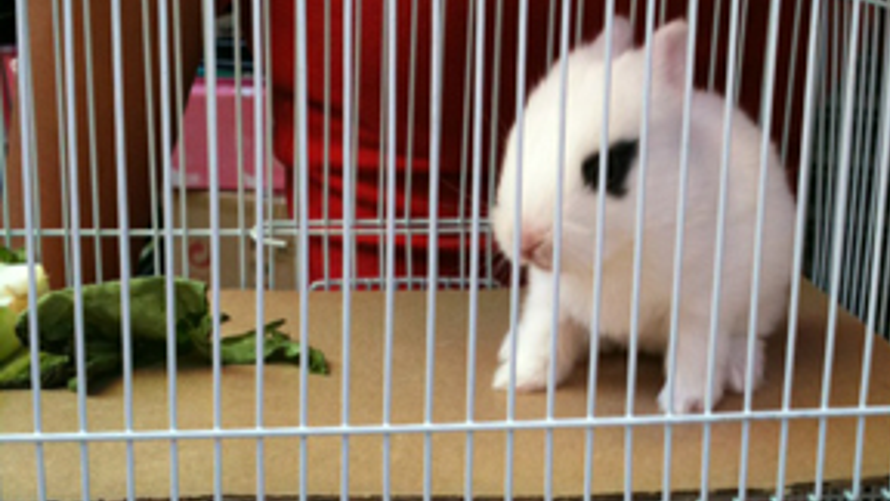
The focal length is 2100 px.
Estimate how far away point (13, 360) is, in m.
0.63
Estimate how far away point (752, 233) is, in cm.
65.5
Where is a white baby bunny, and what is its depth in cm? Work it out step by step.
Pixel: (662, 214)
Opposite edges: (594, 41), (690, 409)
Size in pixels = √((690 - 594)² + (409 - 41)²) = 380 px
Actual size ≈ 11.6 cm
Depth = focal length · actual size / size in pixels = 2100 · 11.6 / 380 = 64.1 cm
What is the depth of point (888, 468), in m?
0.59
